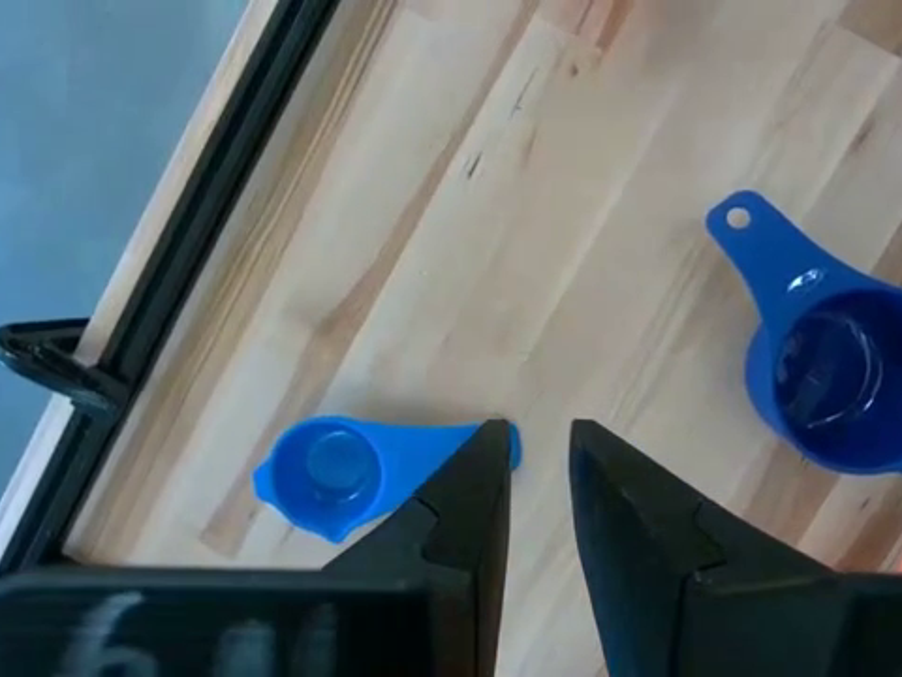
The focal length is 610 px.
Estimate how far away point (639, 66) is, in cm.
31.9
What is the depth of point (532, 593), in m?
0.342
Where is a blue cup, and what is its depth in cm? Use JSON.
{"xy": [855, 373], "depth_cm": 31.9}
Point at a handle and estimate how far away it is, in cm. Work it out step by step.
Location: (790, 269)
Edges: (755, 300), (803, 235)
Size in the image = √((803 - 755)² + (300 - 235)²) = 81 px
Actual size ≈ 3.6 cm
Depth = focal length × actual size / size in the image = 610 × 3.6 / 81 = 27.1 cm
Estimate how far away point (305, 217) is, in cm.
33.7
